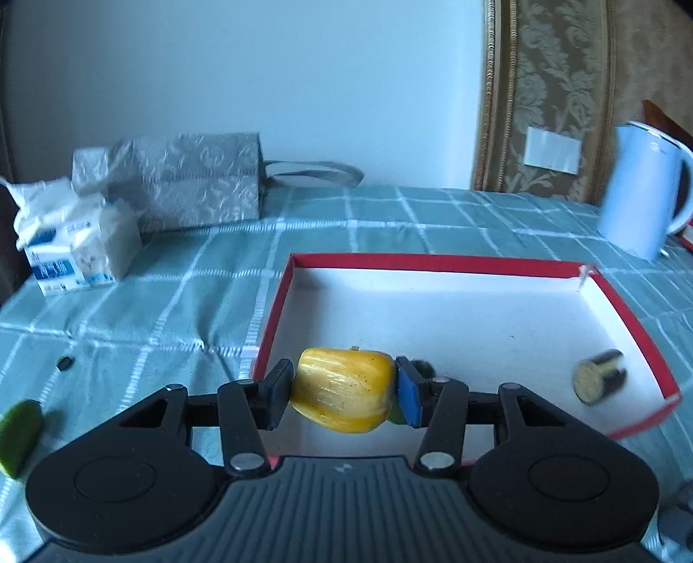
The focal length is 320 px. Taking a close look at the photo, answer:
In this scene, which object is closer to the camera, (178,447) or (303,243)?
(178,447)

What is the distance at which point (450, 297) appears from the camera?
28.1 centimetres

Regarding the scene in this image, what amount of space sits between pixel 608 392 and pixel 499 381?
8.9 centimetres

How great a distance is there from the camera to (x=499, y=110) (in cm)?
53.2

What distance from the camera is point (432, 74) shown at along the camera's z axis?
0.552 metres

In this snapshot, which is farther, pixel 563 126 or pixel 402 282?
pixel 563 126

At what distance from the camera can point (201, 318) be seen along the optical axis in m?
0.256

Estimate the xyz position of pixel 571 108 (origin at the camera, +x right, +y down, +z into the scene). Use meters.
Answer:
(0.535, -0.421, 0.525)

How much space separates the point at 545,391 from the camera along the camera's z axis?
19.5 centimetres

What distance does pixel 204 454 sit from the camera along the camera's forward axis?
159 millimetres

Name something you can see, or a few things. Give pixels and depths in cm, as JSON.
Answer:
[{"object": "red tray", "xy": [433, 261], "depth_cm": 28.4}]

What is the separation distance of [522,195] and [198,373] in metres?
0.652

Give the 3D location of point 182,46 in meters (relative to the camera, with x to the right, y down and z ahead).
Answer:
(-0.339, -0.511, 0.479)

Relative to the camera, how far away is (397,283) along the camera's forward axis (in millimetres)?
289

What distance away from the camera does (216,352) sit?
0.747ft

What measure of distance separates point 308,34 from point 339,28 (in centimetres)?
6.3

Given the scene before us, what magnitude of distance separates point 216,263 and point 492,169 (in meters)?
0.577

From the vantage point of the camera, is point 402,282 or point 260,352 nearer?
point 260,352
